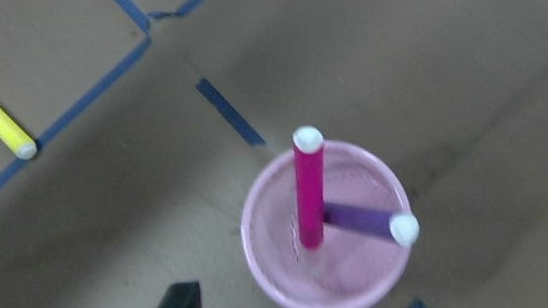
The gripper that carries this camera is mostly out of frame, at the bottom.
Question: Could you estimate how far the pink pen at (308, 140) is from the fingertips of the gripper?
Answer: 5.3 inches

